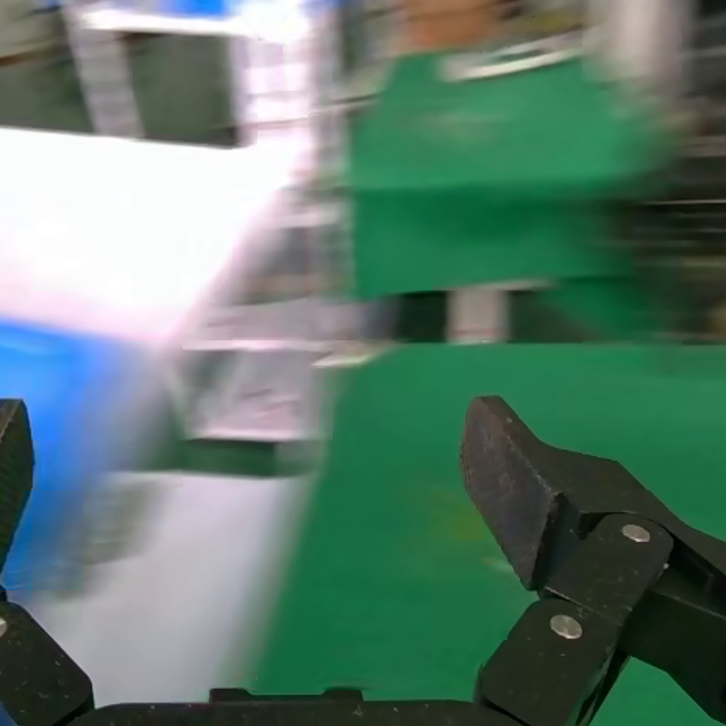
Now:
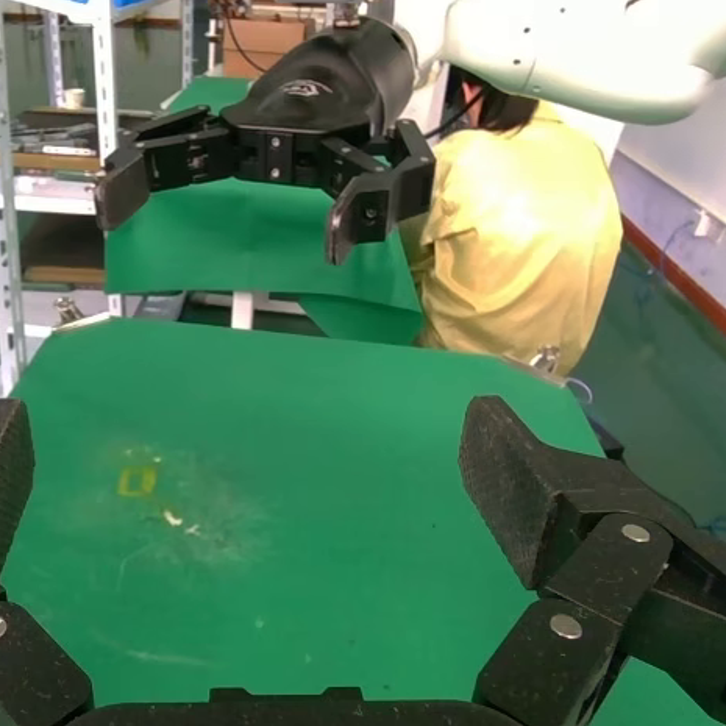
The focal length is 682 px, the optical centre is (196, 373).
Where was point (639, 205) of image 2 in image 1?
out of view
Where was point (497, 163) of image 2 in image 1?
out of view
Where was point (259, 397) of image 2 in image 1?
[594, 421]
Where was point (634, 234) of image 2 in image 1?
out of view
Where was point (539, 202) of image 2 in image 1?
out of view
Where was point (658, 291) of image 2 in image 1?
out of view
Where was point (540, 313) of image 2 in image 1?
out of view
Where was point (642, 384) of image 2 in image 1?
out of view
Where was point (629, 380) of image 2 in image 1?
out of view
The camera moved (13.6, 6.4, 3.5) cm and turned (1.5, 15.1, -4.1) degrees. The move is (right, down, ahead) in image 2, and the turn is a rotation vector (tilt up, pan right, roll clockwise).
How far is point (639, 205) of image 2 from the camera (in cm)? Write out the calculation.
Match in image 1: out of view, so can't triangulate
Depth ~ 391.3 cm
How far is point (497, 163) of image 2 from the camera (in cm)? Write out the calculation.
Match in image 1: out of view, so can't triangulate
Depth ~ 138.7 cm
